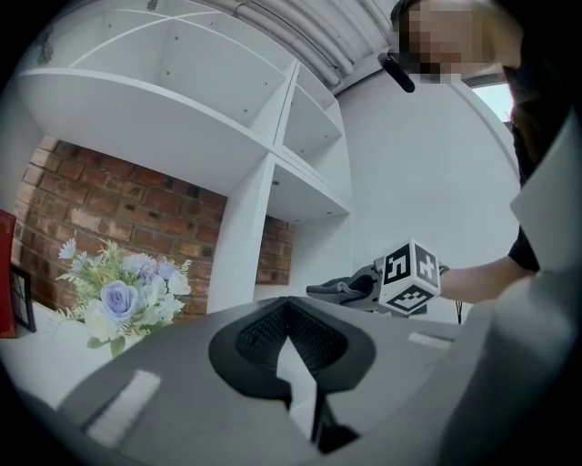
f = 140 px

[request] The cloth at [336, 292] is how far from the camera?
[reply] 0.265 m.
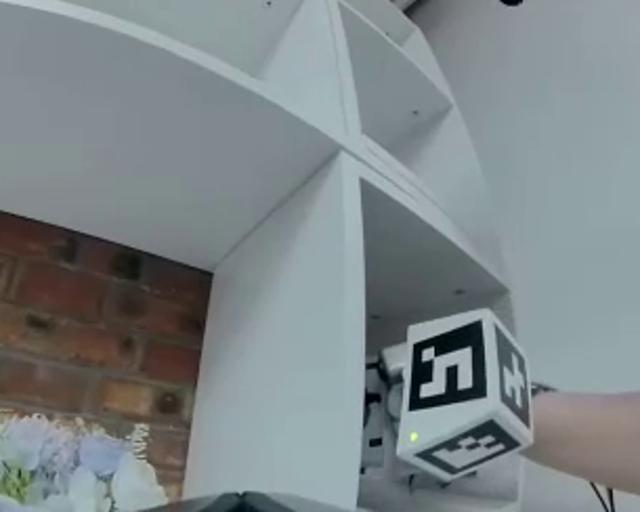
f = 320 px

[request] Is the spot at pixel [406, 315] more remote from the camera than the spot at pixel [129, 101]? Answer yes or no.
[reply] Yes.
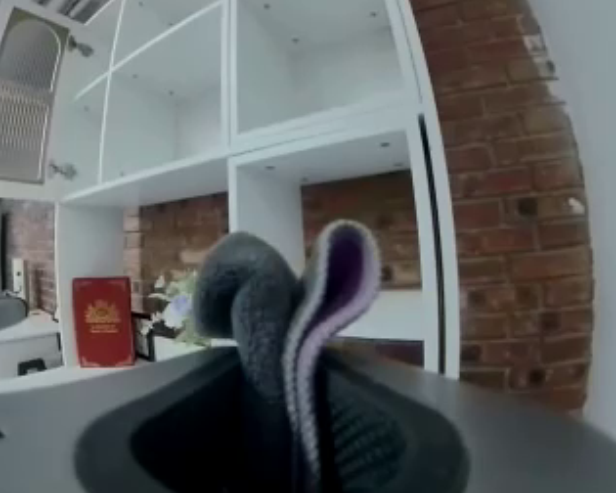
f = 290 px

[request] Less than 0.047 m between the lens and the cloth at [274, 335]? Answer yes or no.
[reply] No.
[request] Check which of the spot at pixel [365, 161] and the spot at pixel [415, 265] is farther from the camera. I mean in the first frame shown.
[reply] The spot at pixel [365, 161].
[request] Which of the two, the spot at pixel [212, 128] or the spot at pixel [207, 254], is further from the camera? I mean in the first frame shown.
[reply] The spot at pixel [207, 254].
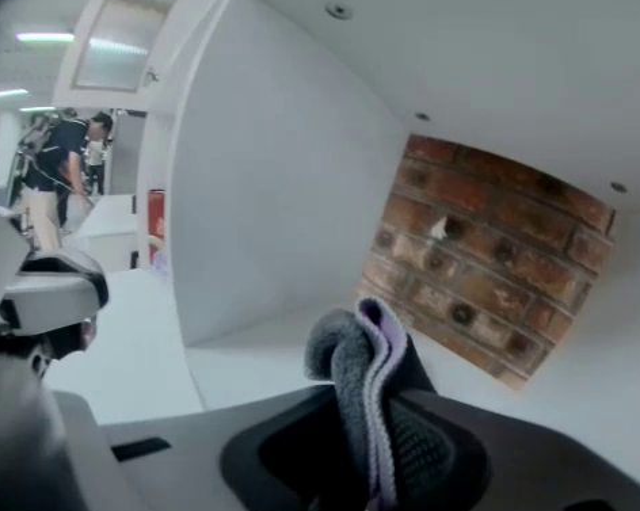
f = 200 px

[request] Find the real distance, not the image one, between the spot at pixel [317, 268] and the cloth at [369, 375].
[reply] 0.147 m.
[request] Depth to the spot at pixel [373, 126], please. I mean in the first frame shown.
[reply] 0.771 m.
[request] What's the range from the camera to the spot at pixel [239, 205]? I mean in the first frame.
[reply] 0.250 m.
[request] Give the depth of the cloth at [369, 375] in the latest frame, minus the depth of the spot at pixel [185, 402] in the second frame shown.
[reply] -0.282 m.
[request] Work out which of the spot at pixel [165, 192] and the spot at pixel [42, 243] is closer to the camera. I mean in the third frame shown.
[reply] The spot at pixel [165, 192].
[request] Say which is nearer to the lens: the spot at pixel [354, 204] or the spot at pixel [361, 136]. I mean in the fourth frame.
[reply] The spot at pixel [361, 136].
